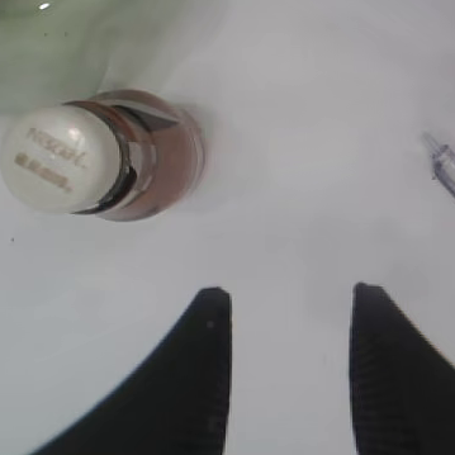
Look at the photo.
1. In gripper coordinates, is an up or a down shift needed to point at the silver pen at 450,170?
down
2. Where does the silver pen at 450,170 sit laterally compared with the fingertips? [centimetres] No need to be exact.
9 centimetres right
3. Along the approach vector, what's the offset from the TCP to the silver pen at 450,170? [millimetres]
~216 millimetres
